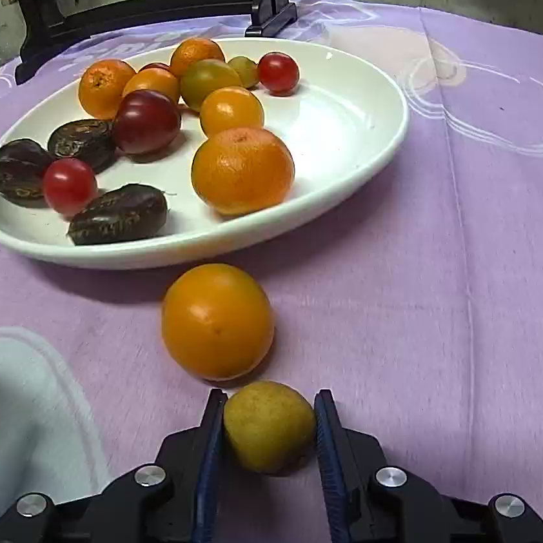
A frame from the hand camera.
If this photo were flipped left to right, would the tomato seen at (70,186) appear to the right or left of the small fruit seen at (217,314)?

right

In the horizontal range covered by the small fruit seen at (217,314) and the tomato seen at (70,186), is the tomato seen at (70,186) at the right or left end?

left

